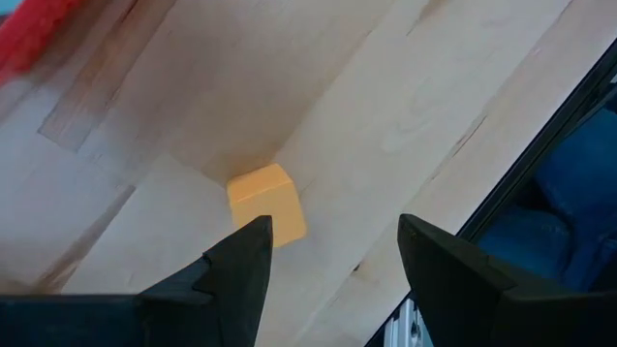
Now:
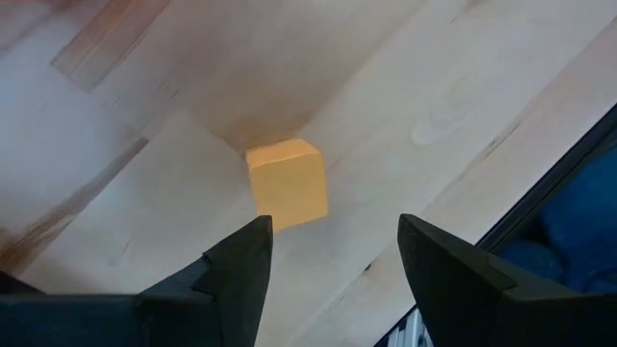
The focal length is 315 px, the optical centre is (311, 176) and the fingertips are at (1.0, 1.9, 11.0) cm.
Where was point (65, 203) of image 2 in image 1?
[68, 252]
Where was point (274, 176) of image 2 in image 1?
[251, 209]
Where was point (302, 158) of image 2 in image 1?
[275, 189]
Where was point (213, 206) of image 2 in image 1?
[203, 236]
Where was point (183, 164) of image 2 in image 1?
[171, 202]
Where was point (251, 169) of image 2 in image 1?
[231, 200]
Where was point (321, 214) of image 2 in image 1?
[299, 235]
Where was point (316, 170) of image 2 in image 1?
[290, 196]
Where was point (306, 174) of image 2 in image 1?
[281, 202]
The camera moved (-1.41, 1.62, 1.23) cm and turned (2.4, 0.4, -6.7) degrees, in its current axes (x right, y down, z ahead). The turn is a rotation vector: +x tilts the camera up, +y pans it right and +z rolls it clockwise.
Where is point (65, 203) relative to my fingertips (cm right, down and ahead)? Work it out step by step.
Same point in image 1: (68, 252)
Lens distortion: small
Corrected for the turn = (68, 252) rotated by (-2.4, -0.4, 6.7) degrees = (54, 237)
Parallax in y = 237 − 203 = 34 px
Pixels from centre = 237 − 176 = 61 px
Depth = (focal length × move down − pixels from centre × move ahead) ÷ parallax = (315 × 1.62 − 61 × 1.23) ÷ 34 = (510.3 − 75.03) ÷ 34 = 435.27 ÷ 34 = 12.8 cm
Right of the camera ≈ -10.2 cm
Down from the camera ≈ 1.1 cm
From the fingertips = (right, down, depth) − fingertips = (-10.2, 1.1, 12.8) − (1.0, 1.9, 11.0) = (-11.2, -0.8, 1.8) cm
Would closing now pinch that exact spot? no
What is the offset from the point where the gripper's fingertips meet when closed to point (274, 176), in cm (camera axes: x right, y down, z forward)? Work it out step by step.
Same point in image 1: (251, 209)
Lens distortion: small
Corrected for the turn = (251, 209) rotated by (-2.4, -0.4, 6.7) degrees = (244, 215)
Parallax in y = 215 − 176 = 39 px
Pixels from centre = 215 − 176 = 39 px
Depth = (focal length × move down − pixels from centre × move ahead) ÷ parallax = (315 × 1.62 − 39 × 1.23) ÷ 39 = (510.3 − 47.97) ÷ 39 = 462.33 ÷ 39 = 11.9 cm
Right of the camera = (x − centre x) × depth ÷ focal length = (274 − 311) × 11.9 ÷ 315 = -1.4 cm
Down from the camera = (y − centre y) × depth ÷ focal length = (176 − 176) × 11.9 ÷ 315 = 0.0 cm
From the fingertips = (right, down, depth) − fingertips = (-1.4, 0.0, 11.9) − (1.0, 1.9, 11.0) = (-2.4, -1.9, 0.9) cm
Would closing now pinch that exact spot? maybe
